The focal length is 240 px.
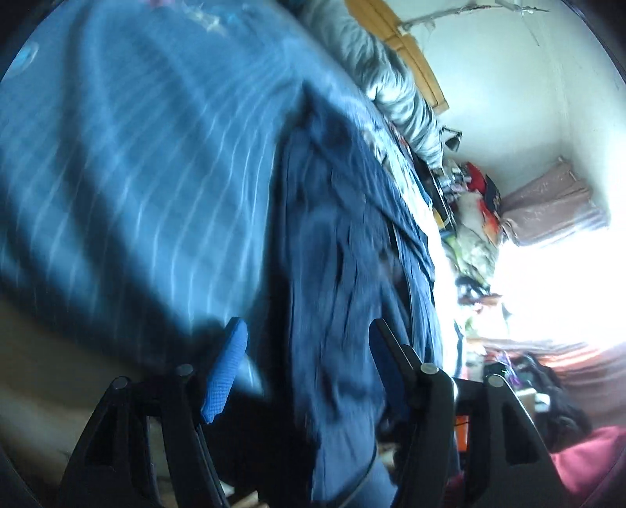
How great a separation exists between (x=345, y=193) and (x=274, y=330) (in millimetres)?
220

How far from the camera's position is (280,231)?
18.7 cm

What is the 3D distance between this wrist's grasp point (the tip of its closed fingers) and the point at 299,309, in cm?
4.2

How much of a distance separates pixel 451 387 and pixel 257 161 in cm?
21.1

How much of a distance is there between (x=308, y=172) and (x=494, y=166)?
2.877 metres

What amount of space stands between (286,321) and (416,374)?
106 mm

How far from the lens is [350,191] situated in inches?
13.08

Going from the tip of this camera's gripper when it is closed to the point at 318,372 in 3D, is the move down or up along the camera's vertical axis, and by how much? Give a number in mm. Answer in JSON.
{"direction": "down", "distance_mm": 52}

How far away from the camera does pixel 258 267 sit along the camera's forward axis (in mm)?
160

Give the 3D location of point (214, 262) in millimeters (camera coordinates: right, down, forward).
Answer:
(-57, 2, 134)

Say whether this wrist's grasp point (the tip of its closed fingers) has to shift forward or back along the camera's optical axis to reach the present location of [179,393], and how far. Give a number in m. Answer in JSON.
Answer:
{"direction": "back", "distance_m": 0.071}

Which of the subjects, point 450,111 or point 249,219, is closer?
point 249,219

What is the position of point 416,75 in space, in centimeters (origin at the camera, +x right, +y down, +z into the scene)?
(84.7, -149.1, 139.0)

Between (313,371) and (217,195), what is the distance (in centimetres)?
14.4

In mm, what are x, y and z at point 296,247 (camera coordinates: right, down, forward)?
(-13, -10, 197)

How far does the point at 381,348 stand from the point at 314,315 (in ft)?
0.327

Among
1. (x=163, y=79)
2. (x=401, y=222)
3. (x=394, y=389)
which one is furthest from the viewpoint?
(x=401, y=222)

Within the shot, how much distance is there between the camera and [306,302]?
0.184m

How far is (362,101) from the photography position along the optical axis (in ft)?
2.940

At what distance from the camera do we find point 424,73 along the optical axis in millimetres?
1361

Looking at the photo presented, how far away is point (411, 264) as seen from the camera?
0.446m

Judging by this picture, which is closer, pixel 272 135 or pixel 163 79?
pixel 163 79

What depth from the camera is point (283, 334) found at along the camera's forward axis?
0.160m

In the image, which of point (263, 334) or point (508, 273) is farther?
point (508, 273)

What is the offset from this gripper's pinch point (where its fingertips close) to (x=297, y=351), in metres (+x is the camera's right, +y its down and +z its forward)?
(-0.009, 0.028, 0.024)

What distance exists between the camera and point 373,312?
0.854 feet

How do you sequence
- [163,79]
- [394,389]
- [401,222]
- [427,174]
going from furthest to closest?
[427,174]
[401,222]
[163,79]
[394,389]
